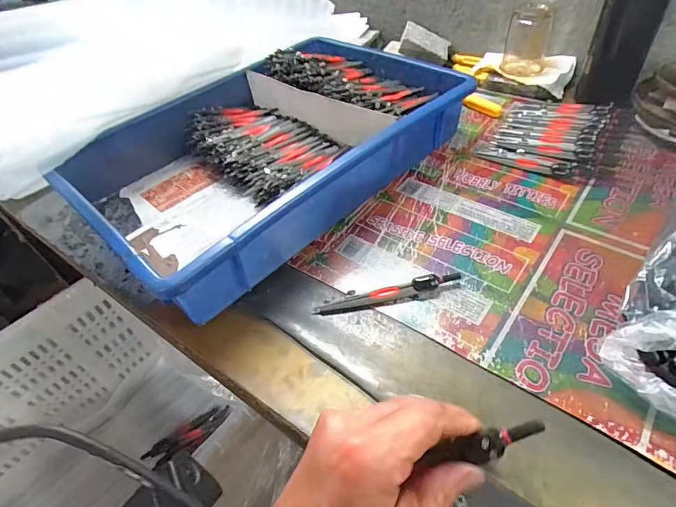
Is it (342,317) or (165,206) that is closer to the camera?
(342,317)

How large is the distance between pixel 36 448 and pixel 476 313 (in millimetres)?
667

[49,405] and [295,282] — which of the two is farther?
[49,405]

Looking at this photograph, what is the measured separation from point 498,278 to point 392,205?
14.0cm

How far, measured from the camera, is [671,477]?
0.800ft

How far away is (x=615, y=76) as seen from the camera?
51.2 centimetres

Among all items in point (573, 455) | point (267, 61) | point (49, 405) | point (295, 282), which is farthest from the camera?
point (49, 405)

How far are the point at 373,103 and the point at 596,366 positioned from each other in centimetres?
35.1

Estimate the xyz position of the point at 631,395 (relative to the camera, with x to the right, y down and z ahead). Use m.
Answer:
(0.204, 0.099, 0.280)

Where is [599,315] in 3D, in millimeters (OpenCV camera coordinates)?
(213, 50, 327)

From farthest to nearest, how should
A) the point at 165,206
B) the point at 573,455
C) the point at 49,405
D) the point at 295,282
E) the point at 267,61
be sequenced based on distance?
the point at 49,405 > the point at 267,61 > the point at 165,206 > the point at 295,282 > the point at 573,455

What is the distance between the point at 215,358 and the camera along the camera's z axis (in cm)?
33.2

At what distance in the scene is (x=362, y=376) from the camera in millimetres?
305

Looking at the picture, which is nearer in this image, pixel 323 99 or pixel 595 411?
pixel 595 411

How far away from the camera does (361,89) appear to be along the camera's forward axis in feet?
1.584

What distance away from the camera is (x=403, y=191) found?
45.4cm

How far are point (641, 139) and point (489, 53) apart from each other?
0.261m

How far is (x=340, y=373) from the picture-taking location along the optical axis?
31.3 centimetres

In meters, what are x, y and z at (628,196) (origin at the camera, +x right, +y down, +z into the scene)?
(0.302, -0.059, 0.418)

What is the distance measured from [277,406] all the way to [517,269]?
0.241 metres

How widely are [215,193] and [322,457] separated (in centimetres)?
37.1

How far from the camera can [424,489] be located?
187 millimetres

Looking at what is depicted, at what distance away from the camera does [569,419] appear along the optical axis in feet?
0.898
